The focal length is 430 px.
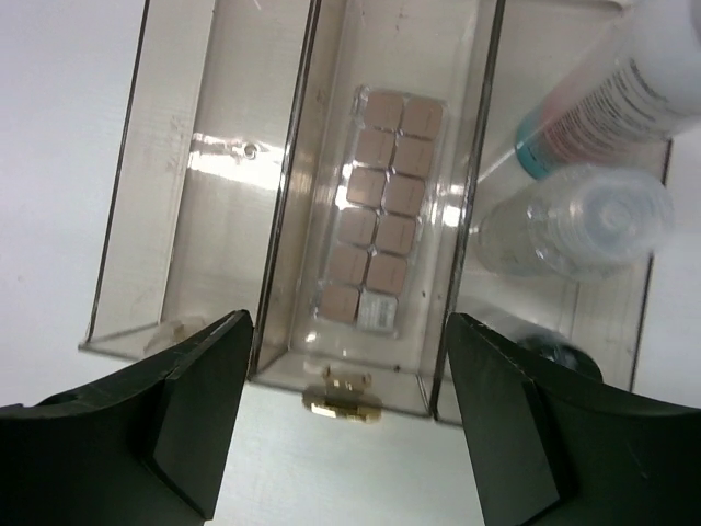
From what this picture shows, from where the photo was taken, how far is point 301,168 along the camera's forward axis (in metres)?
0.23

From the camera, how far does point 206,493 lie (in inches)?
4.21

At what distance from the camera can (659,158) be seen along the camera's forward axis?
0.23m

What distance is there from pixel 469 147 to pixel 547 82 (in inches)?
2.19

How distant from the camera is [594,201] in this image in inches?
4.96

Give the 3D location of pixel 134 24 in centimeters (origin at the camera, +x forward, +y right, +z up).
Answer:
(25.9, -12.9, 14.3)

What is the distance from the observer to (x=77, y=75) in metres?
0.26

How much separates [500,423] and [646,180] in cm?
8.3

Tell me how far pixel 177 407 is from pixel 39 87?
0.27m

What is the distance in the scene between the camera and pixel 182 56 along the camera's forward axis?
10.05 inches

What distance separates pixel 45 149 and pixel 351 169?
190 mm

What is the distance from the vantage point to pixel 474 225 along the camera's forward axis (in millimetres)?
240

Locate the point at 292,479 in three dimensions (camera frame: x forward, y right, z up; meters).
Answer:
(0.246, -0.031, -0.125)

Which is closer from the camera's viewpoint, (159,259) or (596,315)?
(596,315)

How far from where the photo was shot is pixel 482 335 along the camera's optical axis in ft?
0.38

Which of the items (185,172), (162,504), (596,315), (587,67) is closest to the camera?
(162,504)

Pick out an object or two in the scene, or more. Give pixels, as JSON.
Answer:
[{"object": "clear box", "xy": [181, 185]}]
